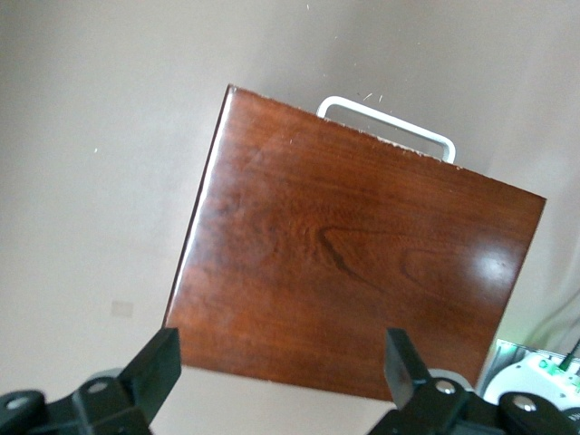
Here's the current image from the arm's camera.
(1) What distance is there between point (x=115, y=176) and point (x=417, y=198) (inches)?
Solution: In the real scene, point (x=115, y=176) and point (x=417, y=198) are separated by 15.6 inches, point to point.
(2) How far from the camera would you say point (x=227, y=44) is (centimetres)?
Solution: The estimated depth of point (x=227, y=44) from the camera is 48.2 centimetres.
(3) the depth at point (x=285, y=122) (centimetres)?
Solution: The depth of point (x=285, y=122) is 30.7 centimetres.
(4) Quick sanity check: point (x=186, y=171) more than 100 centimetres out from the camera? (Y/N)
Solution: N
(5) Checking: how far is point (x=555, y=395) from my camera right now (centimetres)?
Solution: In this image, the depth of point (x=555, y=395) is roughly 55.6 centimetres.
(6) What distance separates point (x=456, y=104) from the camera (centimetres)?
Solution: In camera coordinates, point (x=456, y=104) has a depth of 55.1 centimetres.
